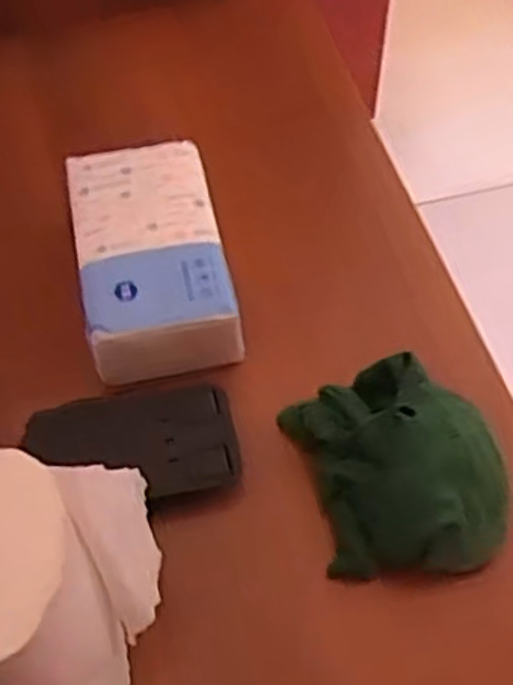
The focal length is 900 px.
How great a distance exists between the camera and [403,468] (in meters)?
0.473

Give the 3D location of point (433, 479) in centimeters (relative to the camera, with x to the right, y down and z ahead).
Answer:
(9.3, 7.2, 47.2)

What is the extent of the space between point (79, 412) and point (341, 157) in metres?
0.414

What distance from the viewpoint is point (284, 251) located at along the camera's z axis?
875 mm

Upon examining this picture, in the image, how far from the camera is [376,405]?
50.8 centimetres

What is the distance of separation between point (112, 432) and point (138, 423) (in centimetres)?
1.6

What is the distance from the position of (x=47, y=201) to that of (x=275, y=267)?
230 mm

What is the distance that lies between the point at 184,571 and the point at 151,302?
15.7 cm

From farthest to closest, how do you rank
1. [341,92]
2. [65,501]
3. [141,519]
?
[341,92], [141,519], [65,501]

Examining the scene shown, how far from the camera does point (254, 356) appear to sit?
0.858 meters

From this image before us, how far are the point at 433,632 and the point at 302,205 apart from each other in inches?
17.63

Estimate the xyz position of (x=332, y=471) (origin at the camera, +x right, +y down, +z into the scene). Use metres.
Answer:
(0.042, 0.071, 0.497)

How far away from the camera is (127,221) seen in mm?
548

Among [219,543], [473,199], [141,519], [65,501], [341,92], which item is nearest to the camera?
[65,501]

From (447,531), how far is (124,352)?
8.16 inches

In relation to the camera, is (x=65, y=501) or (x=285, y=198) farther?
(x=285, y=198)

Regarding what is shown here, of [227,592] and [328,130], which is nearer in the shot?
[227,592]

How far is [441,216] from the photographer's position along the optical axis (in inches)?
59.94

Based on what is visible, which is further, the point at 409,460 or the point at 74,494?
the point at 409,460

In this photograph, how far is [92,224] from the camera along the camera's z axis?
21.54 inches

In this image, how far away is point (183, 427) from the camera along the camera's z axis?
0.530 meters

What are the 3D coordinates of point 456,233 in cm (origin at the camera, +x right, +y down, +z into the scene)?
(34.1, -18.7, 153.2)

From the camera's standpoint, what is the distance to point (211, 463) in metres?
0.512
